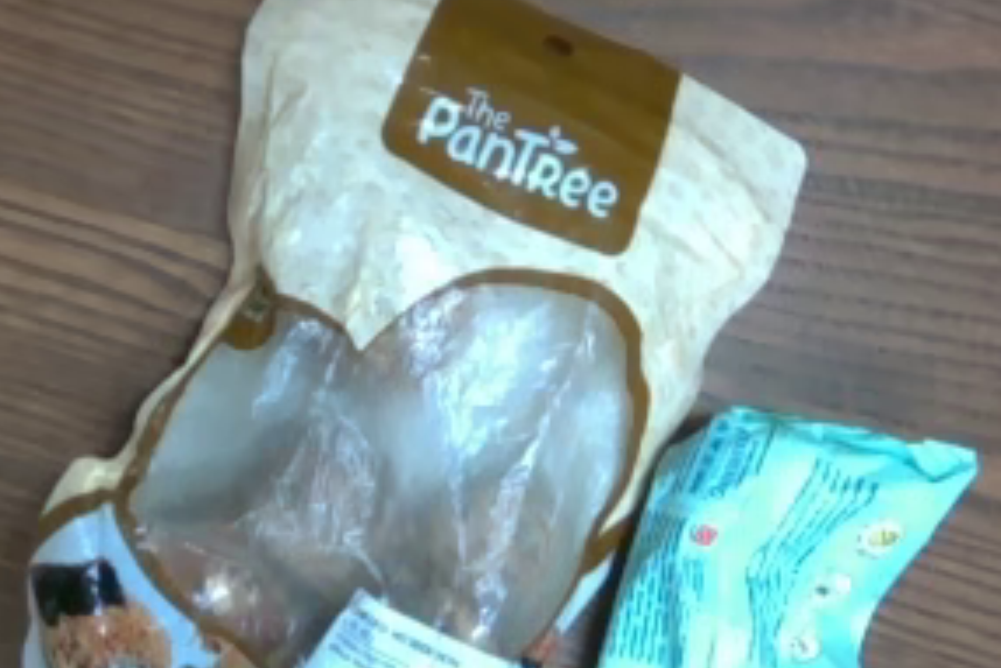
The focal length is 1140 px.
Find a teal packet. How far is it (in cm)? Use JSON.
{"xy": [799, 508], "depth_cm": 28.5}
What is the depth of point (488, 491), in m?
0.284
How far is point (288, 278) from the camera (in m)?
0.274
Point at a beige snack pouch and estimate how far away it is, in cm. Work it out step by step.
Pixel: (316, 568)
Opposite edges: (208, 320), (626, 516)
Size in the image = √((626 − 208)² + (516 − 320)²) = 462 px
Actual size ≈ 11.9 cm
Distance = focal length × actual size ÷ size in the image = 1140 × 11.9 ÷ 462 = 29.4 cm
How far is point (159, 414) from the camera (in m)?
0.287
